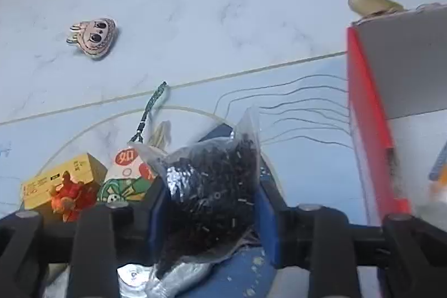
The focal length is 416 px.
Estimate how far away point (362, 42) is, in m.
0.26
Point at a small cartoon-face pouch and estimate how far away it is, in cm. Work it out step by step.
Location: (94, 37)
Opposite edges: (82, 52), (103, 17)
Size in the image = sqrt((103 - 82)^2 + (52 - 17)^2) = 41 px
Physical size ≈ 4.8 cm
Distance from the camera = focal length * physical size / size in the image = 416 * 4.8 / 41 = 48.7 cm
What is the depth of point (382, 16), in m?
0.25
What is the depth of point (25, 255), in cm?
7.2
